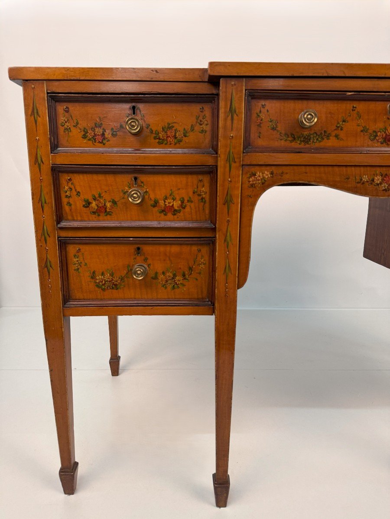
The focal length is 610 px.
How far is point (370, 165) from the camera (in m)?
1.01
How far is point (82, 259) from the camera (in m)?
1.05
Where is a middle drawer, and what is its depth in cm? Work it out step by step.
Location: (135, 197)
Edge pixels: (55, 195), (215, 197)
Apparent span = √((215 - 55)² + (197 - 195)²) = 160 px
Real span ≈ 26.7 cm
Distance from the camera = focal length · real span / apparent span = 610 · 26.7 / 160 = 101.8 cm
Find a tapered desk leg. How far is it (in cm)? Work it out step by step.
Location: (225, 270)
Edge pixels: (219, 504), (231, 78)
Apparent span = √((231 - 219)² + (504 - 78)²) = 426 px
Real span ≈ 71.7 cm
Distance from the camera = focal length · real span / apparent span = 610 · 71.7 / 426 = 102.7 cm
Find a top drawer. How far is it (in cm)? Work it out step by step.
Location: (132, 123)
Edge pixels: (49, 122), (216, 123)
Apparent span = √((216 - 49)² + (123 - 122)²) = 167 px
Real span ≈ 27.4 cm
Distance from the camera = focal length · real span / apparent span = 610 · 27.4 / 167 = 100.1 cm
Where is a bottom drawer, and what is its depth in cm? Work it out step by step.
Location: (137, 271)
Edge pixels: (62, 271), (212, 272)
Apparent span = √((212 - 62)² + (272 - 271)²) = 150 px
Real span ≈ 25.9 cm
Distance from the camera = focal length · real span / apparent span = 610 · 25.9 / 150 = 105.3 cm
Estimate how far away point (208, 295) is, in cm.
107.5
